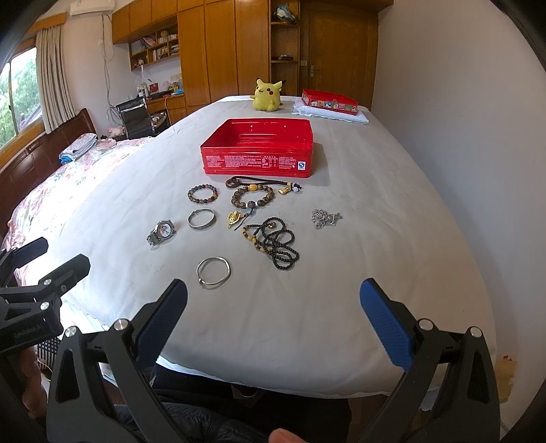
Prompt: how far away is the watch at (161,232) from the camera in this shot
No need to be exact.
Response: 310 mm

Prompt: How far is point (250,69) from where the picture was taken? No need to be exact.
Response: 1845 mm

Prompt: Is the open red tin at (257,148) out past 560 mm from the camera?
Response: No

